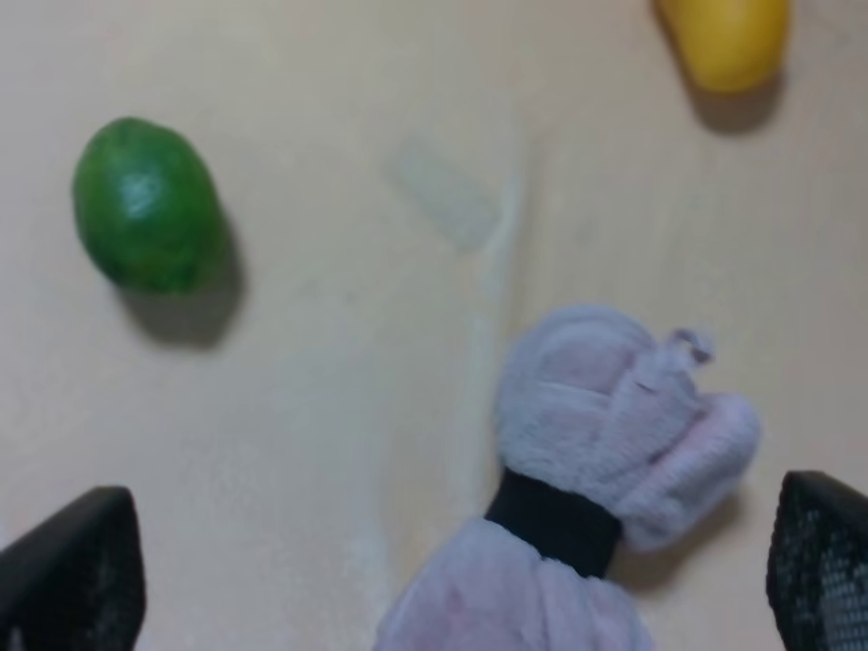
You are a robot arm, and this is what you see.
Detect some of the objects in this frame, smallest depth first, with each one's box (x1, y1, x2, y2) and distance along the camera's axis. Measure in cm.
1. purple plush toy: [376, 307, 761, 651]; 31.1 cm
2. green lime: [73, 118, 226, 293]; 34.6 cm
3. yellow lemon: [659, 0, 791, 92]; 40.1 cm

